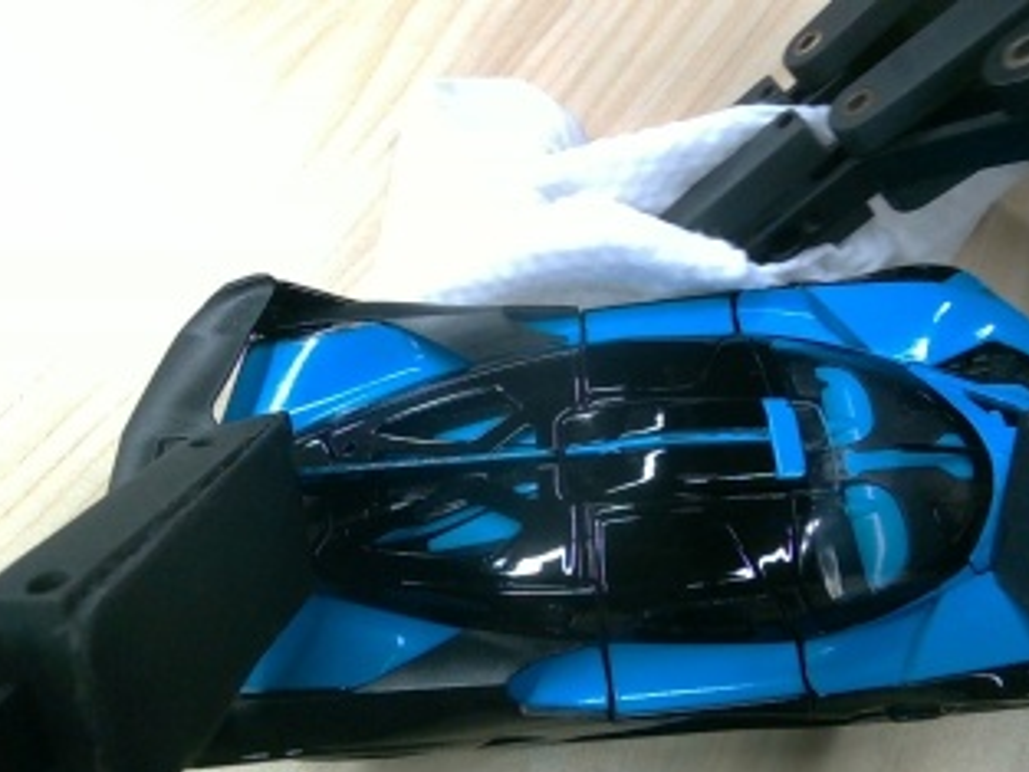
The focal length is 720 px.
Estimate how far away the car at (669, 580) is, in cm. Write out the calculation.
True size ≈ 5.8 cm
Opposite edges: (664, 305), (673, 732)
Size in pixels = sqrt((673 - 664)^2 + (732 - 305)^2) = 427 px
Depth = focal length * true size / size in pixels = 720 * 5.8 / 427 = 9.8 cm
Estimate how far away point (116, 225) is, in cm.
16.5
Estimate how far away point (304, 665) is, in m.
0.083
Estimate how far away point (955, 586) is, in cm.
8.3
